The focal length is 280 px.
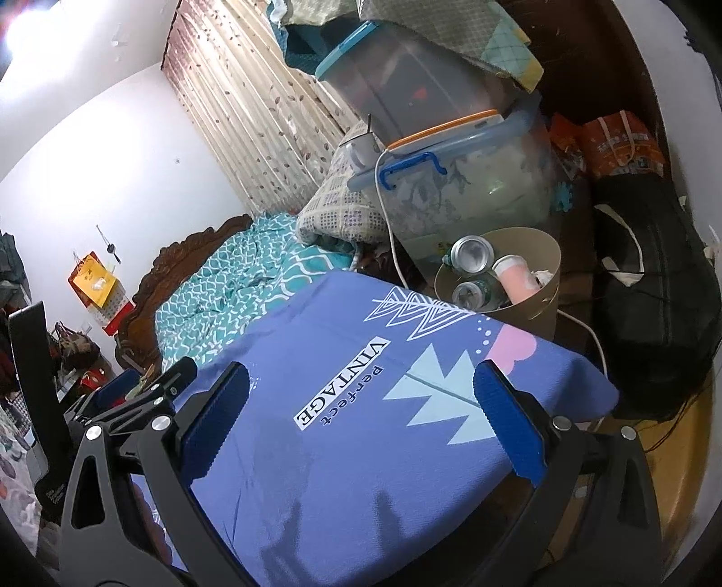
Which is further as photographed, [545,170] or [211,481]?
[545,170]

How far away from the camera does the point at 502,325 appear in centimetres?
27.7

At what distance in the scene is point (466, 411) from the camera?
228 mm

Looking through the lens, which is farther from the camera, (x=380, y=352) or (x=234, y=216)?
(x=234, y=216)

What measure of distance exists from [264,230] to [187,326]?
1013 millimetres

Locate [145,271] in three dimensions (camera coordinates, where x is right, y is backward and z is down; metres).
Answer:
(-1.842, -1.847, -0.163)

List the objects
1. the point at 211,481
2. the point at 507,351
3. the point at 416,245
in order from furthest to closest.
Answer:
the point at 416,245 > the point at 211,481 > the point at 507,351

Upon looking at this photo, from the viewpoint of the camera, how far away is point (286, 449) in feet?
0.99

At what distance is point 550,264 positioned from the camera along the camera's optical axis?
0.37 meters

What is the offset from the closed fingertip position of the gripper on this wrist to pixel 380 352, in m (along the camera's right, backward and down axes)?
(0.025, -0.241, 0.048)

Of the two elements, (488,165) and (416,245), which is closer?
(488,165)

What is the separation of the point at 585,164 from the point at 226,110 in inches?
90.93

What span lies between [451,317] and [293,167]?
1.72 metres

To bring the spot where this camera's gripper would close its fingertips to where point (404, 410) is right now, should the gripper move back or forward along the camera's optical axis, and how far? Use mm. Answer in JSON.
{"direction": "forward", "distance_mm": 140}

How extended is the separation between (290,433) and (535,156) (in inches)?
25.81

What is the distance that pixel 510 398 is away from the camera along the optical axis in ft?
0.27

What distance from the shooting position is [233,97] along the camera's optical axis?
1508 millimetres

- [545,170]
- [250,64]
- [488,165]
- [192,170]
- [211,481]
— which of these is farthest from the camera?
[192,170]

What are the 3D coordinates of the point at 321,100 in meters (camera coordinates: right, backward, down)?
(-0.207, -1.205, -0.998)

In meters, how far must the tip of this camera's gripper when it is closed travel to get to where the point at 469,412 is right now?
0.16

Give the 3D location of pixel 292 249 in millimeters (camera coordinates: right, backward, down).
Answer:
(-291, -1156, -176)

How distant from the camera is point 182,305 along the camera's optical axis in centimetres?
175.7

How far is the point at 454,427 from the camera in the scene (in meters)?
0.22

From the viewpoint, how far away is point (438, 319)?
1.153ft

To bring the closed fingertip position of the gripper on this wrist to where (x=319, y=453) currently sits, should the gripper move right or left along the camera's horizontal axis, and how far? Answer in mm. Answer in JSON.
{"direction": "left", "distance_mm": 48}

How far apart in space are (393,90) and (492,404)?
0.60m

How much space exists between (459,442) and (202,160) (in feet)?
9.39
